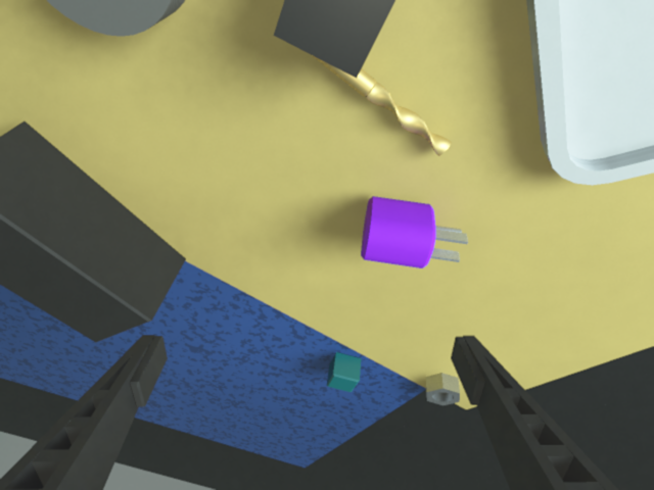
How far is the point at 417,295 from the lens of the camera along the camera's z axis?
25.6 centimetres

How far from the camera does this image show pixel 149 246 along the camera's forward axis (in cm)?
23.9

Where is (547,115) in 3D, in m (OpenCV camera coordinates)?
(0.087, -0.051, 0.154)

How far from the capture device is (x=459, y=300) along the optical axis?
25.4cm

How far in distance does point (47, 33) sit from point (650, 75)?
24.7 cm

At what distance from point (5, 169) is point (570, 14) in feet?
0.816

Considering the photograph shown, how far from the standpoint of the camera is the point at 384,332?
0.289 meters

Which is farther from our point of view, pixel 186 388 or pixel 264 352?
pixel 186 388

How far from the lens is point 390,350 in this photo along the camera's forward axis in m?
0.305

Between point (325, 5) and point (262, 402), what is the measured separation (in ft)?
1.232

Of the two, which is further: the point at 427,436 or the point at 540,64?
the point at 427,436

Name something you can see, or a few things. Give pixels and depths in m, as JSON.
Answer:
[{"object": "nut", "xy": [442, 385], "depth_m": 0.308}, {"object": "charger", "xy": [405, 234], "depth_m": 0.183}, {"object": "block", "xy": [76, 242], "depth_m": 0.203}, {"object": "cube", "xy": [343, 372], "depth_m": 0.305}]

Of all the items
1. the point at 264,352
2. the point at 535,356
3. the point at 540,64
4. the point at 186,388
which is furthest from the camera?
the point at 186,388

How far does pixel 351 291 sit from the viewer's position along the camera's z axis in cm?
26.2

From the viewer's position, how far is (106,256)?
21.4 cm

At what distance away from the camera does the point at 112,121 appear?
0.645ft

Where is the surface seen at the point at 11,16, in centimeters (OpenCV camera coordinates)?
(-13.5, -9.8, 16.7)

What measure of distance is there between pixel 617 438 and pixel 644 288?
2469mm
